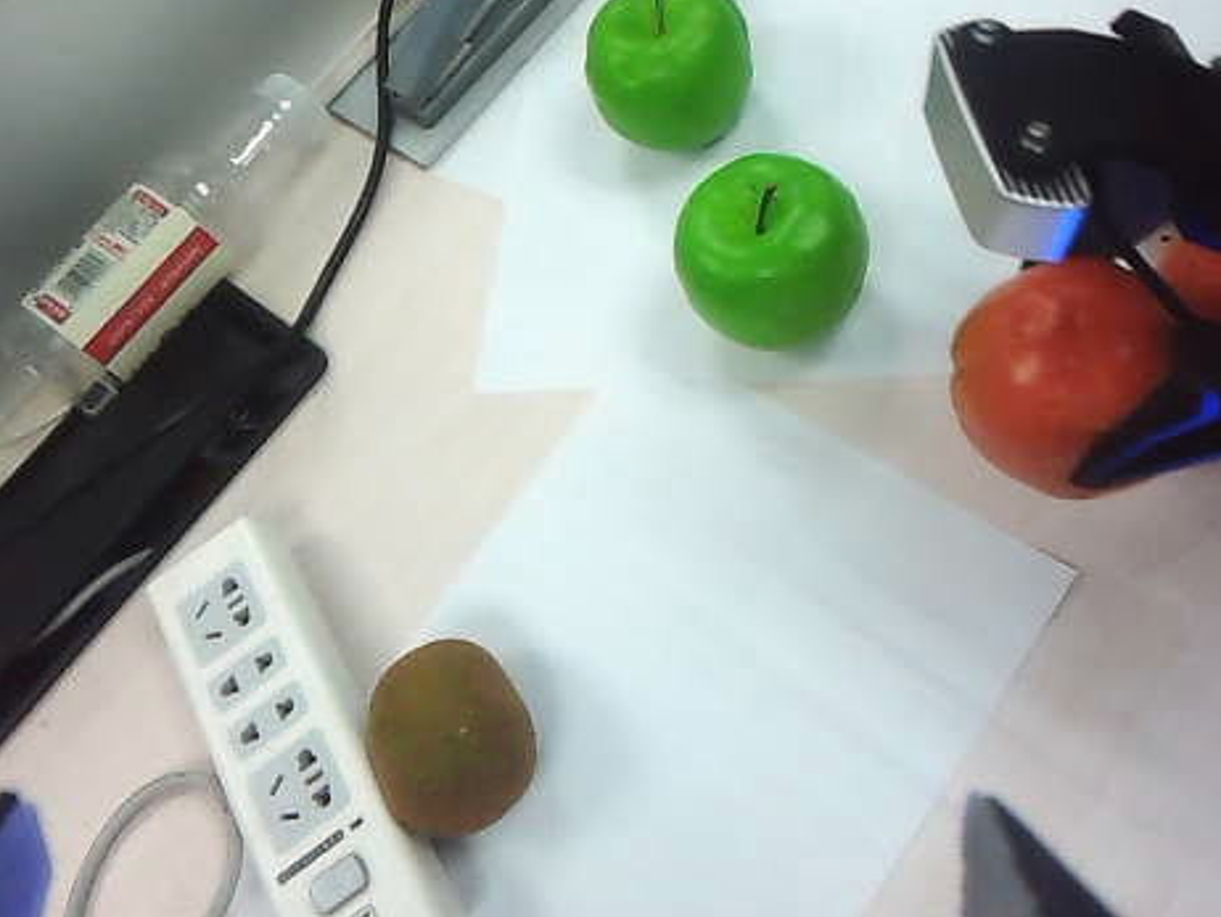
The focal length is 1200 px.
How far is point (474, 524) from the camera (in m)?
0.54
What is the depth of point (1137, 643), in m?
0.43
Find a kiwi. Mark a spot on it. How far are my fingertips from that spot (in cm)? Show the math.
Where the fingertips would meet: pixel (492, 814), depth ≈ 9.5 cm
Kiwi: pixel (447, 738), depth ≈ 43.6 cm
Forward = object depth - fingertip depth = 43.6 - 9.5 = 34.1 cm
Right of the fingertips ≈ -4.9 cm
Down from the fingertips ≈ 10.9 cm
Straight-line distance = √(forward² + right² + down²) = √(34.1² + (-4.9)² + 10.9²) = 36.1 cm
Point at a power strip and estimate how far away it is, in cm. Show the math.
Location: (355, 886)
Opposite edges: (226, 791), (360, 735)
Apparent span = √((360 - 226)² + (791 - 735)²) = 145 px
Real span ≈ 5.7 cm
Distance = focal length × real span / apparent span = 1200 × 5.7 / 145 = 47.2 cm
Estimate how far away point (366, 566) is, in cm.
54.1
